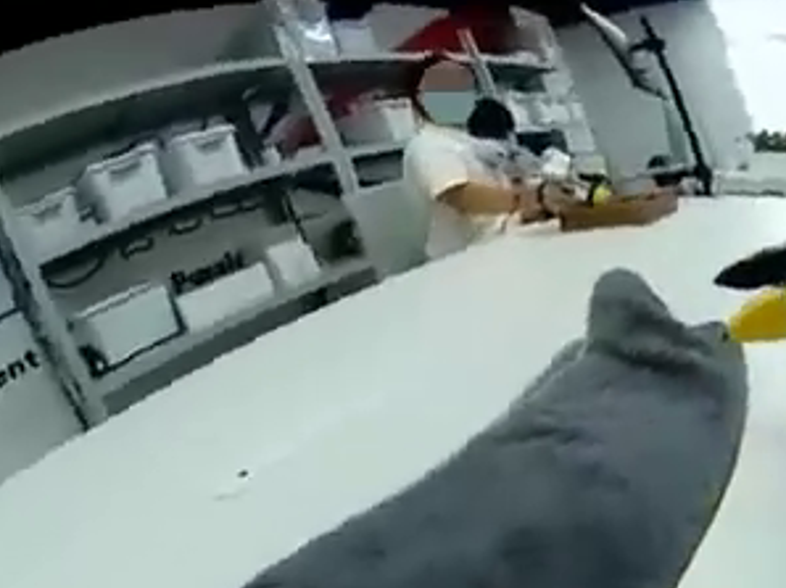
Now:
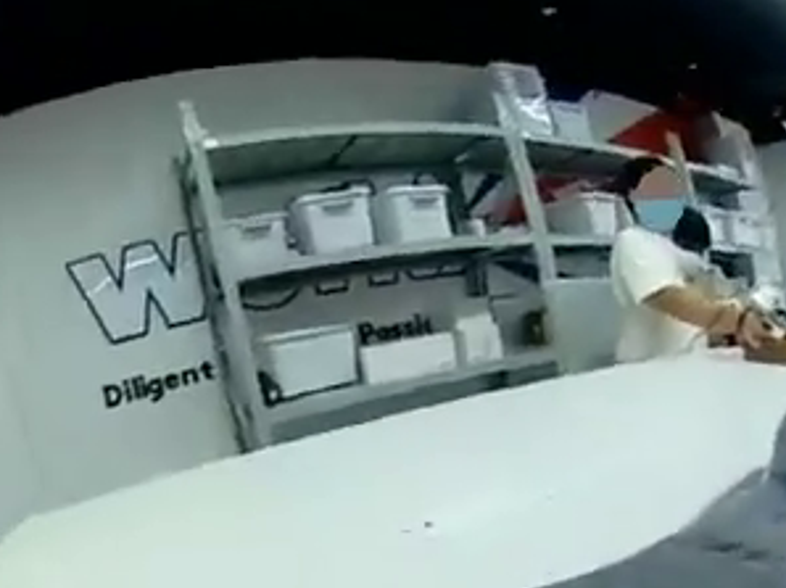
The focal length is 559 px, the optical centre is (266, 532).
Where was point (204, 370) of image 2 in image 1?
[28, 359]
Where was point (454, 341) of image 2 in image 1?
[268, 270]
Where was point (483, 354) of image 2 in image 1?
[299, 276]
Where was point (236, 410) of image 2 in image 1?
[67, 389]
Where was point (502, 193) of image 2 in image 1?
[292, 119]
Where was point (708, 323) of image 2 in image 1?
[509, 207]
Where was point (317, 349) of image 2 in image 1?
[134, 310]
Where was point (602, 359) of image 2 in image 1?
[415, 259]
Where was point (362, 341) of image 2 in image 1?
[177, 291]
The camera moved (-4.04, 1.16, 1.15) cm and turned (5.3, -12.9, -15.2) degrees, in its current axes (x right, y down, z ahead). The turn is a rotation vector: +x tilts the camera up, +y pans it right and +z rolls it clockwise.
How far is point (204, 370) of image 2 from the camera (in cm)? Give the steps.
Match in image 1: (28, 359)
Lens distortion: too large to triangulate
Depth by eye ≈ 257.1 cm
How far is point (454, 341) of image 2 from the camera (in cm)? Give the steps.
Match in image 1: (268, 270)
Lens distortion: too large to triangulate
Depth by eye ≈ 248.0 cm
